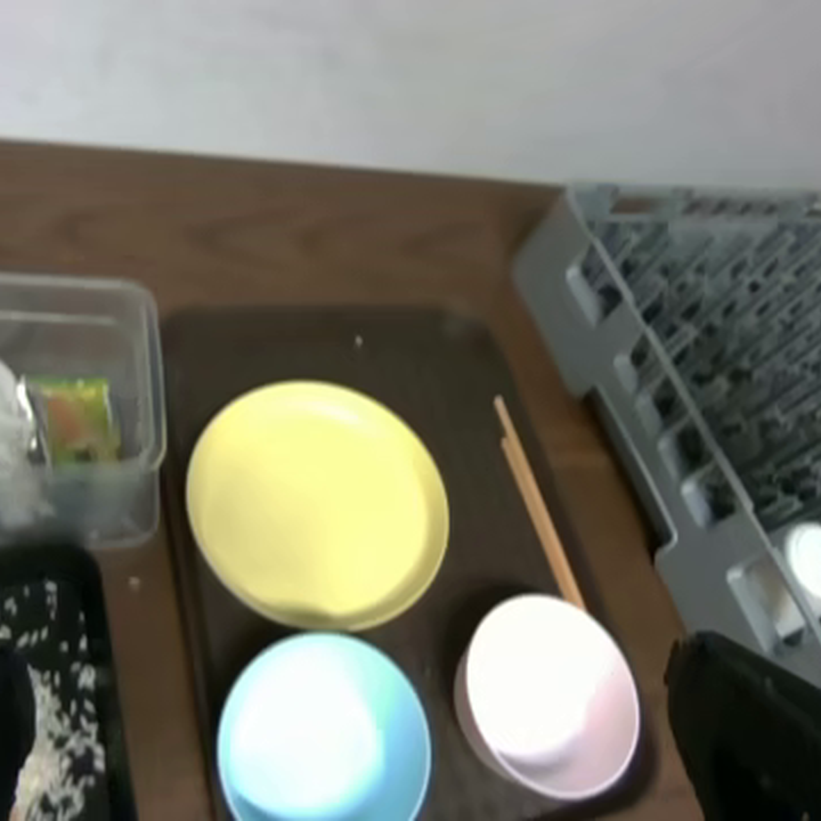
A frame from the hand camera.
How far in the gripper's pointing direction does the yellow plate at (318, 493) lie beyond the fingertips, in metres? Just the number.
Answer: 0.376
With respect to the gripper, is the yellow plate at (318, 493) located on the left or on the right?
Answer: left
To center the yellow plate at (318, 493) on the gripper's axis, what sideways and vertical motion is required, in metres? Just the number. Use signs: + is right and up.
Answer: -0.020, -0.212
